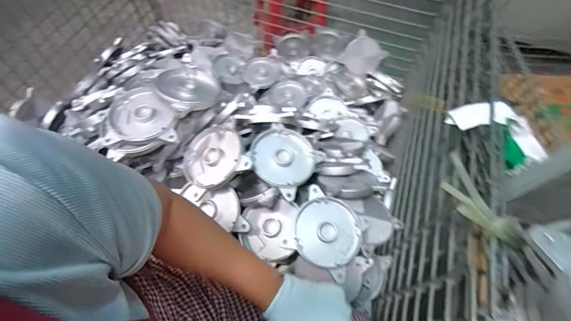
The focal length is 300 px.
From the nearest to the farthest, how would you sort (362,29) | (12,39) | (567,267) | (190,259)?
1. (567,267)
2. (190,259)
3. (12,39)
4. (362,29)

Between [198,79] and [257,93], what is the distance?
42.0 centimetres

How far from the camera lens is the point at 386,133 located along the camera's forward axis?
1.027 metres

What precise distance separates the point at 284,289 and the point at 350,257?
230 mm

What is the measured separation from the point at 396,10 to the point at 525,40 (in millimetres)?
763

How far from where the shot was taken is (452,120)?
0.456 m

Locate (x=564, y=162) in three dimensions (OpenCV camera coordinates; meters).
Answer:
(0.280, 0.002, 0.305)

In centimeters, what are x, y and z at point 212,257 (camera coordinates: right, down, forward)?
(-8.9, 11.9, 37.1)

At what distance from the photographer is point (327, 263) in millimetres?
596

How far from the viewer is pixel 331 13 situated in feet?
3.871

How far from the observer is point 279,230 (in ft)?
2.083

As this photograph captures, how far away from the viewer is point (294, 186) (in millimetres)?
626

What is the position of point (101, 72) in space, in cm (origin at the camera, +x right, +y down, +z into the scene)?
(-62.7, -30.0, 104.0)

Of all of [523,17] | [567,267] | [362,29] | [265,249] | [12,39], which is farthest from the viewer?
[523,17]

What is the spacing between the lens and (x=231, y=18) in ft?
5.640

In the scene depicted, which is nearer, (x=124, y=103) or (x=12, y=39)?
(x=124, y=103)

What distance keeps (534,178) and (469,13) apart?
1258mm

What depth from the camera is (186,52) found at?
1.201 meters

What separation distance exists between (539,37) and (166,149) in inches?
65.92

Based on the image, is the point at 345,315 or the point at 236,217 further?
the point at 236,217

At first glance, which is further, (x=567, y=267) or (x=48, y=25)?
(x=48, y=25)

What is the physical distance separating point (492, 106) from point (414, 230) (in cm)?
26.8

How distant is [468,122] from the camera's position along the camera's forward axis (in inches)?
17.35
